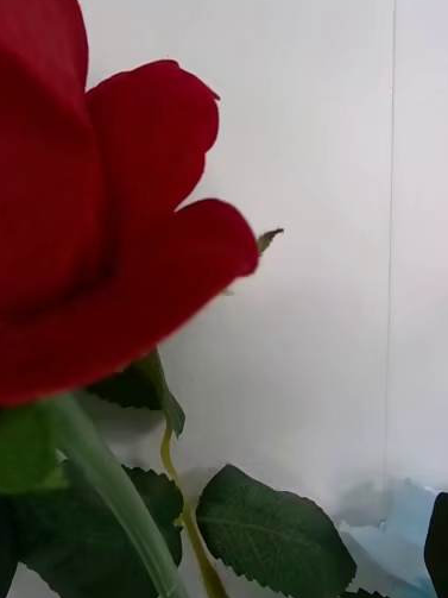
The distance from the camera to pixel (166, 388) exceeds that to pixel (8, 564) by 2.2 cm.
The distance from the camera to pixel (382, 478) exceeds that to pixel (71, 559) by 5.7 cm.
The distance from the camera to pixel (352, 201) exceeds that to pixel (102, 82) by 3.5 cm.
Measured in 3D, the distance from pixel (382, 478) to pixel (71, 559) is 10.1 cm.
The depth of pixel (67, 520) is 9.9 cm.
